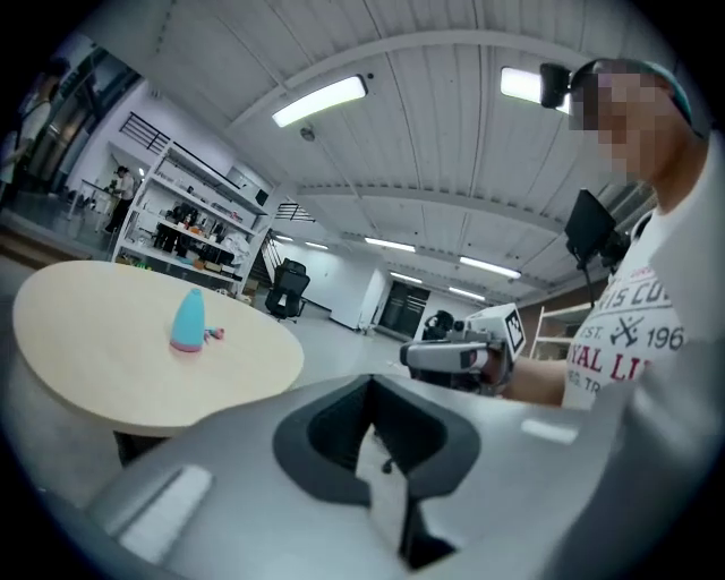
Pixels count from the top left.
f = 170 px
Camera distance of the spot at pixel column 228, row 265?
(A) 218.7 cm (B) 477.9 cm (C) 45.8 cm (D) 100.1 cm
A
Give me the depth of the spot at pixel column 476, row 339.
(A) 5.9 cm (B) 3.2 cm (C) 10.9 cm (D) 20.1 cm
D
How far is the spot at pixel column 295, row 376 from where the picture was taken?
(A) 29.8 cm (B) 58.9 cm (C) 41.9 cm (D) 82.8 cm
C
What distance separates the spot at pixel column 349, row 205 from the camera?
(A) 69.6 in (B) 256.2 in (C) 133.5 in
C
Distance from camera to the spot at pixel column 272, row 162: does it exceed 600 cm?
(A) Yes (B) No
B
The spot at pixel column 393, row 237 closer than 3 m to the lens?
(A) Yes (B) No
B
